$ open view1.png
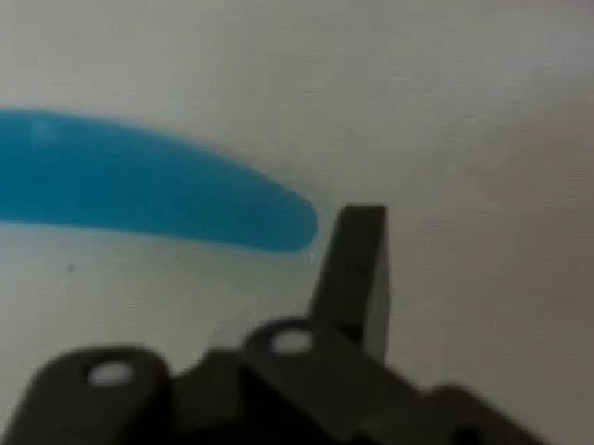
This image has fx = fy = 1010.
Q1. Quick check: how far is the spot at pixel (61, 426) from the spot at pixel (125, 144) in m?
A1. About 0.114 meters

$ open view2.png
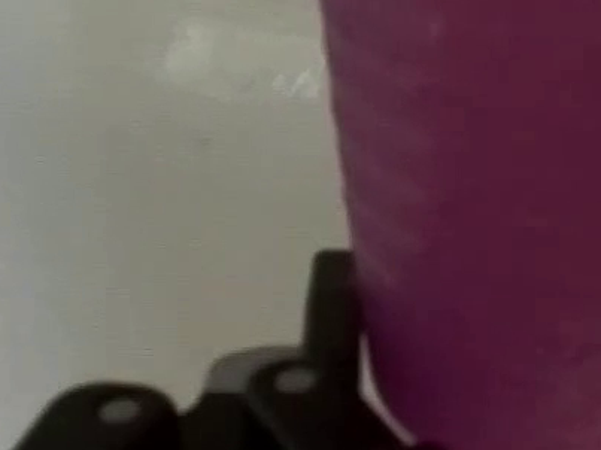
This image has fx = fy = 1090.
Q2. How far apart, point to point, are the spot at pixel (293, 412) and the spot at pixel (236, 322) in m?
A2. About 0.129 meters

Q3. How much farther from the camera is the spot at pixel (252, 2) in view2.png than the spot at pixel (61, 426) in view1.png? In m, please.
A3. 0.126 meters

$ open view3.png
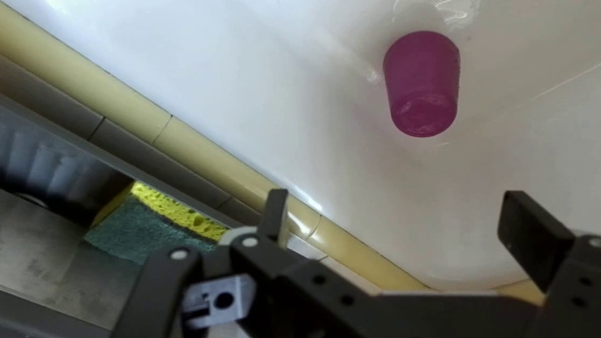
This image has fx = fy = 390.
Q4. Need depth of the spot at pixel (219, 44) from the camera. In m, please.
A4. About 0.331 meters

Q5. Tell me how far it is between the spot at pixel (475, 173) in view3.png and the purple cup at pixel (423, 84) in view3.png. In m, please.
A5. About 0.175 meters

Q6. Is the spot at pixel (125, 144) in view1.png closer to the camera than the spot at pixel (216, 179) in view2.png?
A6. Yes

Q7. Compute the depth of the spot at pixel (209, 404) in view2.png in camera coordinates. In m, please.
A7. About 0.127 meters

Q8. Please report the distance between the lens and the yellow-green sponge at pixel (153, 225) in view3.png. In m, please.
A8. About 0.243 meters

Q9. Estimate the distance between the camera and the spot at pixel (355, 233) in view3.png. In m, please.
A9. About 0.373 meters

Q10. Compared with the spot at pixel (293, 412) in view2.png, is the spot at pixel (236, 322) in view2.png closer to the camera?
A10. No

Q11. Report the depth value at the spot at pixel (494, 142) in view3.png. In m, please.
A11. About 0.436 meters

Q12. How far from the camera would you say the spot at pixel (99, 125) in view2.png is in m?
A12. About 0.241 meters

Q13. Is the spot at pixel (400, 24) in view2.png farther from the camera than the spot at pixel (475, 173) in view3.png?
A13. No

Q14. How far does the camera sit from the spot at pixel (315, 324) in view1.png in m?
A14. About 0.122 meters

